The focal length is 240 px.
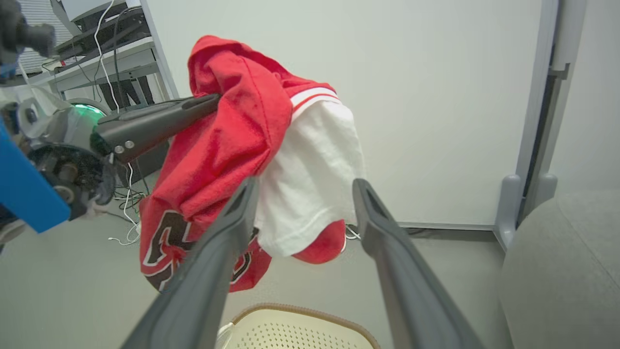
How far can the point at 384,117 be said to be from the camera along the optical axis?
0.629 metres

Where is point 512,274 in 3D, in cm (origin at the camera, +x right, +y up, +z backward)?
(36.2, -17.9, -40.0)

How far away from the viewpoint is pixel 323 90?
17.0 cm

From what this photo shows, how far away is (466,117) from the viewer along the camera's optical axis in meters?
0.569

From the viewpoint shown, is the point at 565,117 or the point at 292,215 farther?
the point at 565,117

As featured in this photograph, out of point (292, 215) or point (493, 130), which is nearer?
point (292, 215)

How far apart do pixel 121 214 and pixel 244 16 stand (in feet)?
4.366

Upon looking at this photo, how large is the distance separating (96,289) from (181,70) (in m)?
0.849

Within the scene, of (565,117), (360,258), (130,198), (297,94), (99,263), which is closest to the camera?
(297,94)

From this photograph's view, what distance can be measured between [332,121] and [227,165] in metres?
0.075

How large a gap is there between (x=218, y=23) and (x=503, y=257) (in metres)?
1.044

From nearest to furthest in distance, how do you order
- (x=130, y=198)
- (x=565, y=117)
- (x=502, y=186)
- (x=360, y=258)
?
(x=565, y=117) → (x=502, y=186) → (x=360, y=258) → (x=130, y=198)

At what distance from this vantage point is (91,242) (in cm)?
112.7

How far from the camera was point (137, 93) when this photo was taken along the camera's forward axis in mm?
1683

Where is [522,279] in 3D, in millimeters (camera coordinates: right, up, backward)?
(345, -172, -362)

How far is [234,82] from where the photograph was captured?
0.502ft

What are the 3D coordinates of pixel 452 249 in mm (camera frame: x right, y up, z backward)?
(451, -239, -724)

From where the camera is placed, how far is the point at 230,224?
78 mm

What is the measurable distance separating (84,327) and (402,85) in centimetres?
116.5

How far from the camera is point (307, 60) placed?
0.623 meters

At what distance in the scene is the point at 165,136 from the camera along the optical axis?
0.504ft

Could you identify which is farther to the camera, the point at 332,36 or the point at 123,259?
the point at 123,259

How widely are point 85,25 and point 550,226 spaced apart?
66.03 inches
